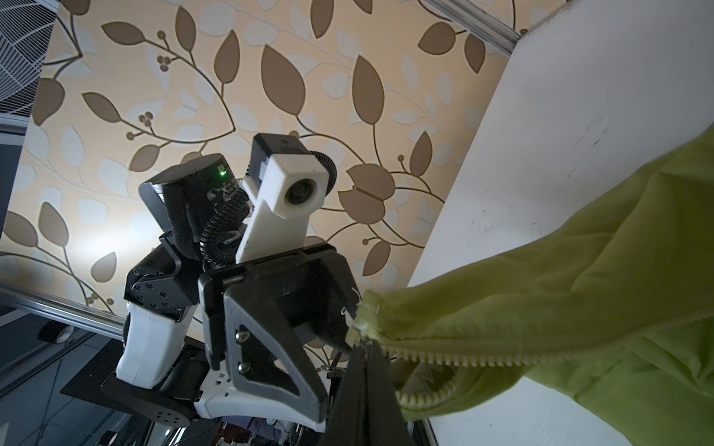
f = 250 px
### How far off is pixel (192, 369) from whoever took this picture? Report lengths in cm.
It's 37.8 cm away.

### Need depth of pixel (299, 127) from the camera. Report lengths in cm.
I'd say 62.3 cm.

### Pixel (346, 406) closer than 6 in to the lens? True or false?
true

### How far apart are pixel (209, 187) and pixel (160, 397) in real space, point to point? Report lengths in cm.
I get 32.9 cm.

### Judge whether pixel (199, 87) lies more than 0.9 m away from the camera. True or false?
false

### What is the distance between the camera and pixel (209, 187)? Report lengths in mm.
Looks like 215 mm.

